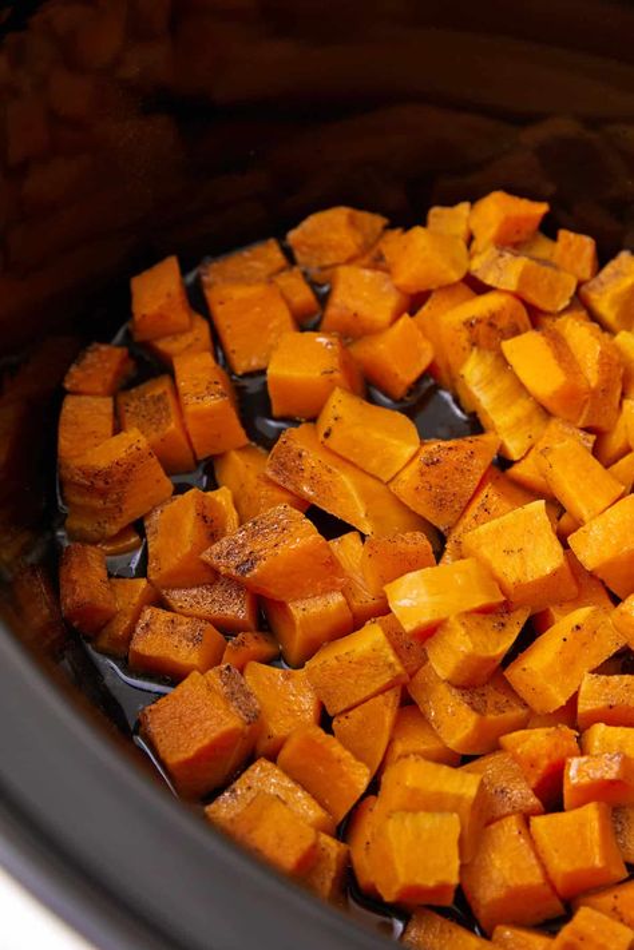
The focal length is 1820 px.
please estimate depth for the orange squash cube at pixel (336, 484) That's 0.425 metres.
